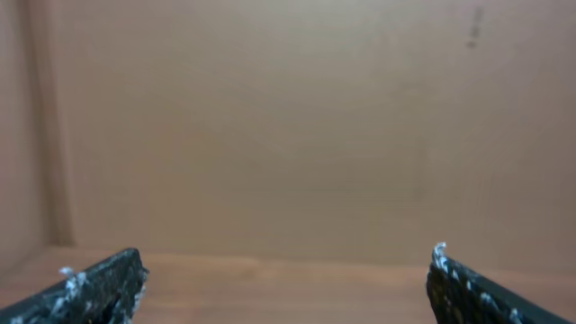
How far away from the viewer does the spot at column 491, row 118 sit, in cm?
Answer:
roughly 63.8 centimetres
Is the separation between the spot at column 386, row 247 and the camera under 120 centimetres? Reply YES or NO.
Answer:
YES
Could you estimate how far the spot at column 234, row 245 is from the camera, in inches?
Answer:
roughly 28.1 inches
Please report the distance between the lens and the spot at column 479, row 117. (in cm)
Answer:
roughly 63.8 centimetres
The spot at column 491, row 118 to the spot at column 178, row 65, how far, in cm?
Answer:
roughly 68.5 centimetres
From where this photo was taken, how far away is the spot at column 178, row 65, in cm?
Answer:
roughly 60.6 centimetres
